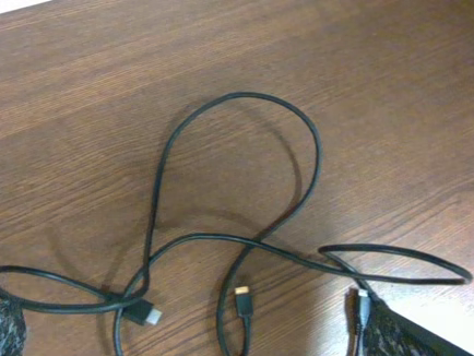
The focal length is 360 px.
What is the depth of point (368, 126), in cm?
42.4
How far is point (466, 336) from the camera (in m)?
0.36
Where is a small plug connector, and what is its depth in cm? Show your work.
Position in the image: (243, 296)
Edges: (242, 287), (245, 317)
Span in the image = √((245 − 242)² + (317 − 287)²) = 30 px
Real span ≈ 2.7 cm
Distance = focal length × real span ÷ span in the image = 360 × 2.7 ÷ 30 = 32.4 cm
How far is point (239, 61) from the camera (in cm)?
42.4
